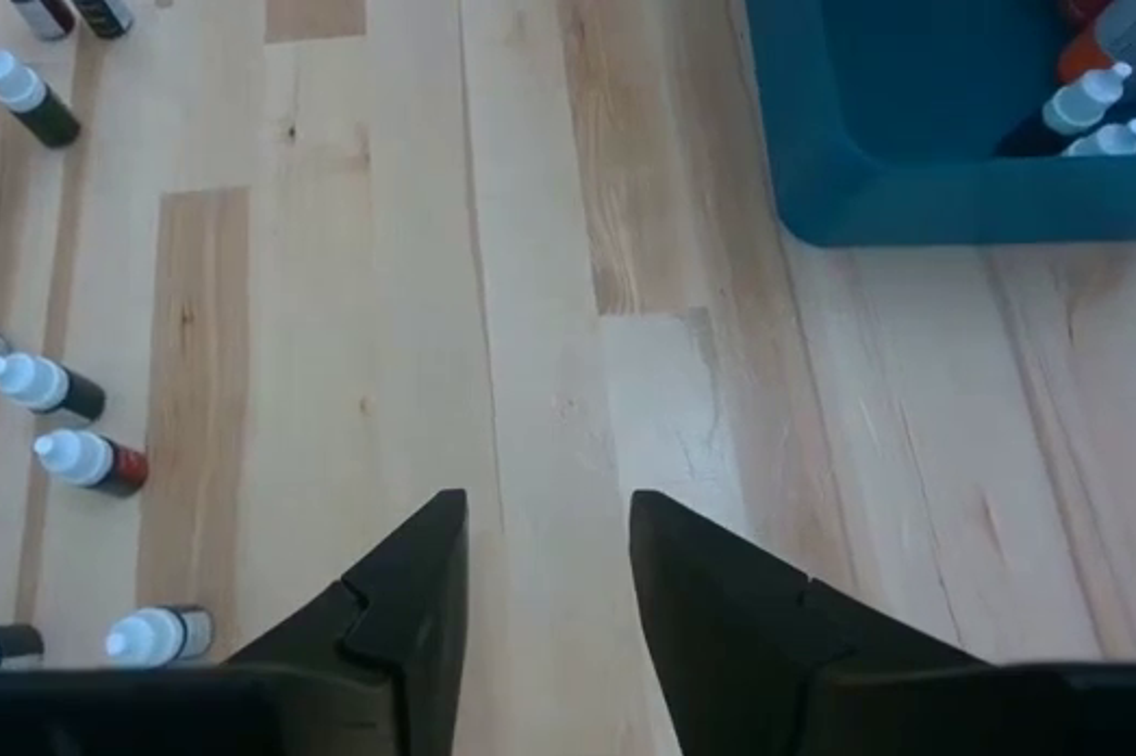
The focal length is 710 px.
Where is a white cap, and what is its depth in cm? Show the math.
Pixel: (72, 452)
Edges: (38, 458), (111, 458)
Span in the image = 111 − 38 = 73 px
Physical span ≈ 2.2 cm
Distance from the camera = focal length × physical span ÷ span in the image = 710 × 2.2 ÷ 73 = 21.4 cm
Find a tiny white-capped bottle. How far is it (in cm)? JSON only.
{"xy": [163, 633], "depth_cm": 21.5}
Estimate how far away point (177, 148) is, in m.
0.305
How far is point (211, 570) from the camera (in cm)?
25.4
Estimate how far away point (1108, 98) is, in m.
0.248
